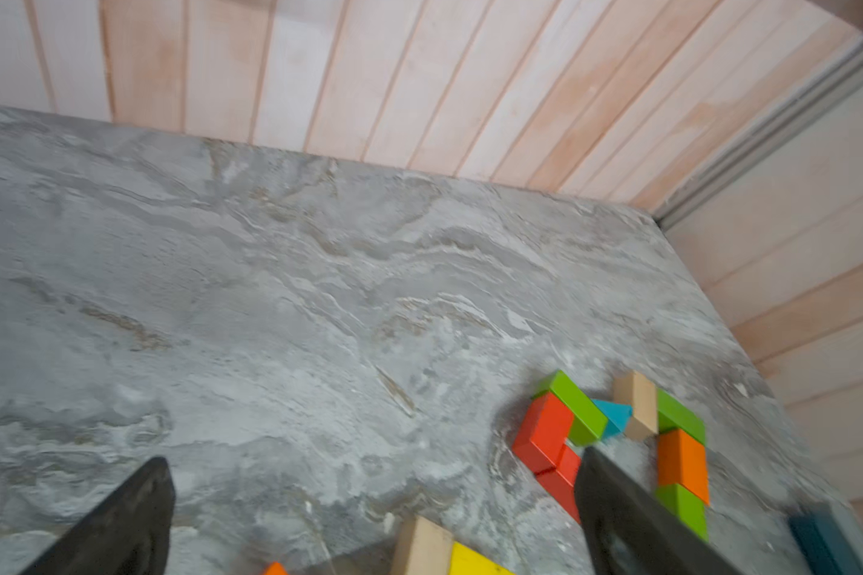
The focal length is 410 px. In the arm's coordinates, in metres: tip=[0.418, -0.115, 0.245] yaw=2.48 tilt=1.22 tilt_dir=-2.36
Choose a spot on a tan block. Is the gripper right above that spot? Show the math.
Tan block: at (636, 393)
Where the gripper would land: (250, 565)
Gap right in the picture ≈ 0.368 m
Gap up in the picture ≈ 0.143 m
Picture right, in the arm's axes = (cos(yaw), sin(yaw)) = (cos(2.48), sin(2.48)) = (-0.789, 0.614)
Picture up, in the arm's axes = (-sin(yaw), cos(yaw)) = (-0.614, -0.789)
Move = gap right × picture right + gap up × picture up = 0.368 × (-0.789, 0.614) + 0.143 × (-0.614, -0.789) = (-0.378, 0.113) m
Target = tip + move = (0.418, -0.115) + (-0.378, 0.113) = (0.040, -0.002) m
Distance to move = √((-0.378)² + 0.113²) = 0.395 m
Lined up (within 0.02 m)? 0.395 ≥ 0.02, so no
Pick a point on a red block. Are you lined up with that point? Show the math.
Red block: at (539, 442)
Where the gripper would land: (250, 565)
Gap right in the picture ≈ 0.225 m
Gap up in the picture ≈ 0.084 m
Picture right, in the arm's axes = (cos(yaw), sin(yaw)) = (cos(2.48), sin(2.48)) = (-0.789, 0.614)
Picture up, in the arm's axes = (-sin(yaw), cos(yaw)) = (-0.614, -0.789)
Move = gap right × picture right + gap up × picture up = 0.225 × (-0.789, 0.614) + 0.084 × (-0.614, -0.789) = (-0.229, 0.072) m
Target = tip + move = (0.418, -0.115) + (-0.229, 0.072) = (0.189, -0.043) m
Distance to move = √((-0.229)² + 0.072²) = 0.240 m
Lined up (within 0.02 m)? 0.240 ≥ 0.02, so no
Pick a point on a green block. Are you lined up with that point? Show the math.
Green block: at (587, 427)
Where the gripper would land: (250, 565)
Gap right in the picture ≈ 0.286 m
Gap up in the picture ≈ 0.103 m
Picture right, in the arm's axes = (cos(yaw), sin(yaw)) = (cos(2.48), sin(2.48)) = (-0.789, 0.614)
Picture up, in the arm's axes = (-sin(yaw), cos(yaw)) = (-0.614, -0.789)
Move = gap right × picture right + gap up × picture up = 0.286 × (-0.789, 0.614) + 0.103 × (-0.614, -0.789) = (-0.289, 0.094) m
Target = tip + move = (0.418, -0.115) + (-0.289, 0.094) = (0.129, -0.021) m
Distance to move = √((-0.289)² + 0.094²) = 0.304 m
Lined up (within 0.02 m)? 0.304 ≥ 0.02, so no
